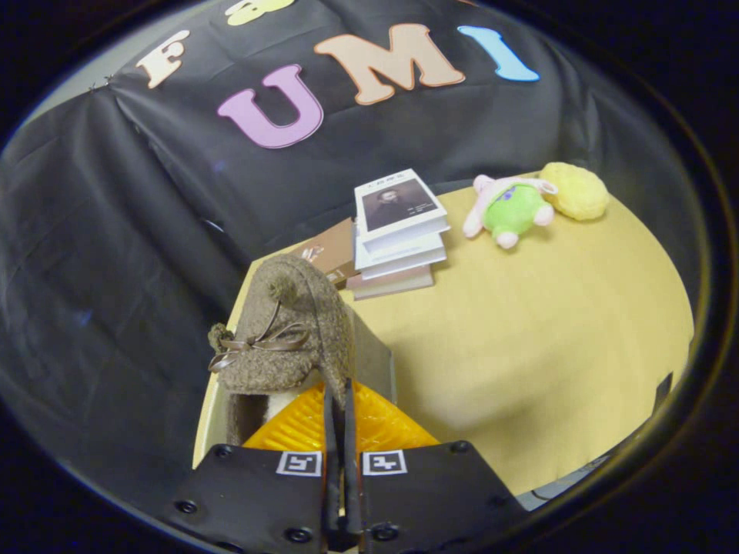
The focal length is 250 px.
- Is it more than 40cm from the camera to point (158, 168)? Format: JSON
- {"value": true}
- Which one is deeper in the image, point (455, 121) or point (145, 402)? Format: JSON
- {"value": "point (455, 121)"}
- Please compute the straight-line distance between point (352, 268) and point (408, 462). Measure in cm. Format: JSON
- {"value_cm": 43.0}
